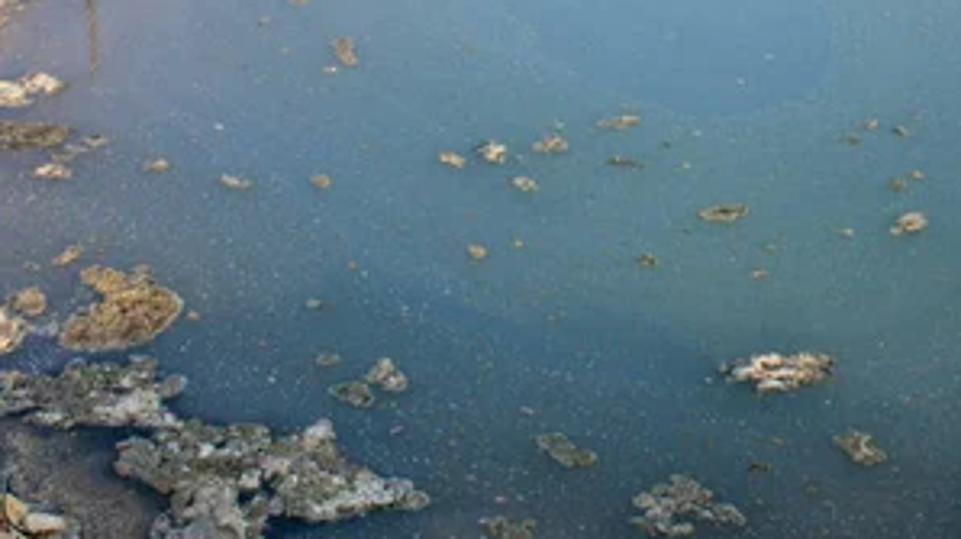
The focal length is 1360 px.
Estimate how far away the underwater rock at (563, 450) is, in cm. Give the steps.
Opposite edges: (539, 436), (591, 466)
True size ~ 22.0 cm
Apparent size = sqrt((591 - 539)**2 + (466 - 436)**2) = 60 px
Depth = focal length * true size / apparent size = 1360 * 22.0 / 60 = 498.7 cm
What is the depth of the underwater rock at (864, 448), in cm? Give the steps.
Opposite edges: (836, 448), (884, 448)
True size ~ 18.0 cm
Apparent size = 884 - 836 = 48 px
Depth = focal length * true size / apparent size = 1360 * 18.0 / 48 = 510.0 cm
